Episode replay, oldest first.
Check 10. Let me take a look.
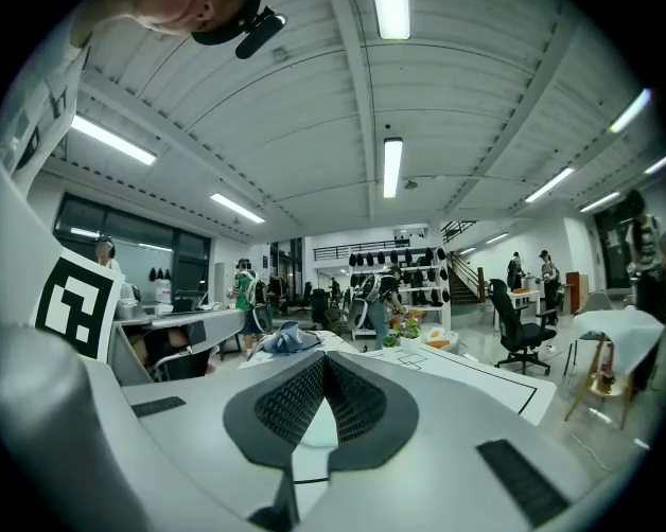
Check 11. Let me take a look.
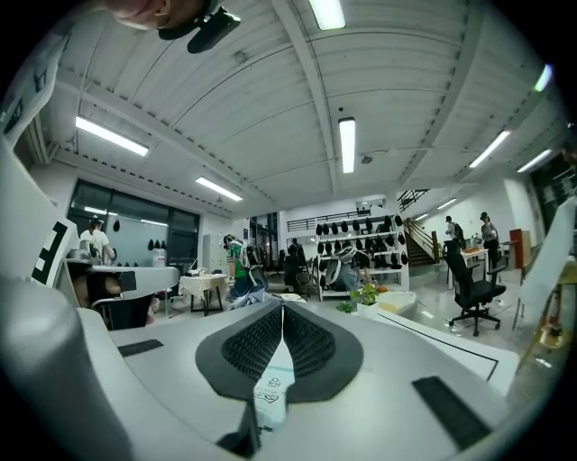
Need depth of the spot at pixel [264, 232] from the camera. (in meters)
5.81

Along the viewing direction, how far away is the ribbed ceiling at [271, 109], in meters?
1.37

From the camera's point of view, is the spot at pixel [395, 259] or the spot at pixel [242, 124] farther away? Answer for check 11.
spot at pixel [395, 259]

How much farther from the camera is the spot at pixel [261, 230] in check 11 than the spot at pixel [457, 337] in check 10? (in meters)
4.11

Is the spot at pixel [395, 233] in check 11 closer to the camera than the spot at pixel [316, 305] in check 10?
yep

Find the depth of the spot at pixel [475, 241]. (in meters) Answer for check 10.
3.82

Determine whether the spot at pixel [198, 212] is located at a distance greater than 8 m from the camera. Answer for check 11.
nope

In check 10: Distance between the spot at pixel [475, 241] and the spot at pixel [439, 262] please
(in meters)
2.32

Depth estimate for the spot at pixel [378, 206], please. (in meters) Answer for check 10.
3.39

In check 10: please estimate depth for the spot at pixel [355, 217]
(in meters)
3.94

